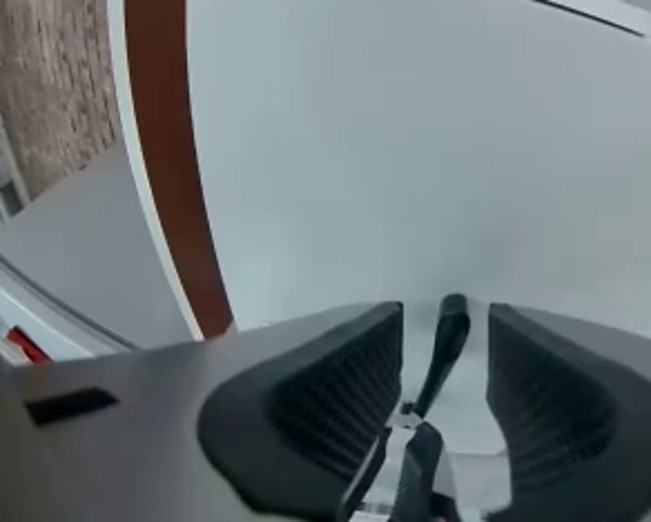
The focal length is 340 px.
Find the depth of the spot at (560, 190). 173 mm
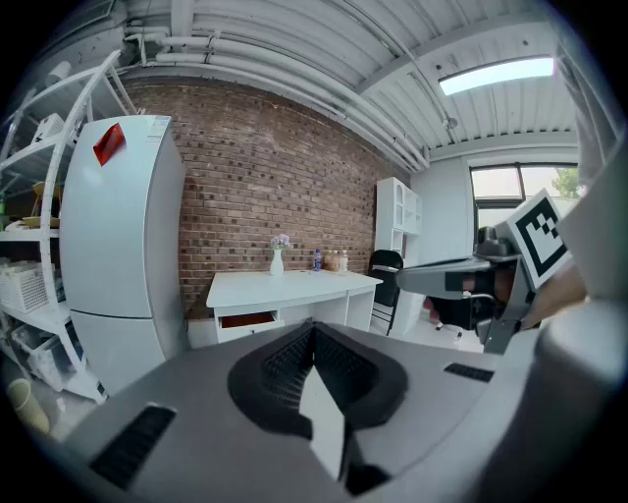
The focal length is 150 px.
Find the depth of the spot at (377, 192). 1869 mm
